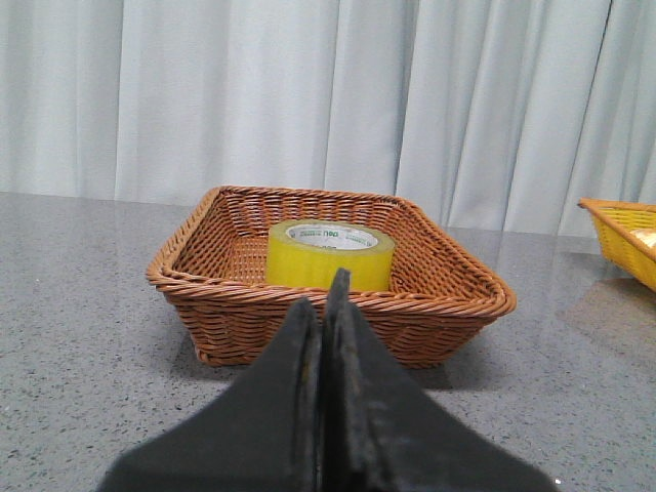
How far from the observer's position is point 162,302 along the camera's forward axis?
0.43m

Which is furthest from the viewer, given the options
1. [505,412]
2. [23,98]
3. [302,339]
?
[23,98]

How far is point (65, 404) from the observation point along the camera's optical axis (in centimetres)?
28.5

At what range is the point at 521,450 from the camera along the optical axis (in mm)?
284

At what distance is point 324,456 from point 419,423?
0.093 ft

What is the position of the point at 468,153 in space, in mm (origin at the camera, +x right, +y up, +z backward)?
(221, 110, -795)

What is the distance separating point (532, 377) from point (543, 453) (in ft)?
0.29

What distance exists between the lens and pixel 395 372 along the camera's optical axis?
83 millimetres

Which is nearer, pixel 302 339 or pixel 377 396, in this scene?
pixel 377 396

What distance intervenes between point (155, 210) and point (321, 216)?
0.27 meters

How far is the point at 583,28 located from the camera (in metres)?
0.76

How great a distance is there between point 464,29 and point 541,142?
0.22 m

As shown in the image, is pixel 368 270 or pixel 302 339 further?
pixel 368 270

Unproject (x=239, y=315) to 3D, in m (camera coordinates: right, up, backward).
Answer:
(-0.055, -0.056, -0.308)

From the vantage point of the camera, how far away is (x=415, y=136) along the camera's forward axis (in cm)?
77.4

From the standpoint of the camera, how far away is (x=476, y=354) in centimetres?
39.2

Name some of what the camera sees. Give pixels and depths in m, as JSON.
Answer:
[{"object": "tape", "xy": [330, 252], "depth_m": 0.391}]

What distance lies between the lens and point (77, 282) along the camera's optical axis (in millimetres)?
455
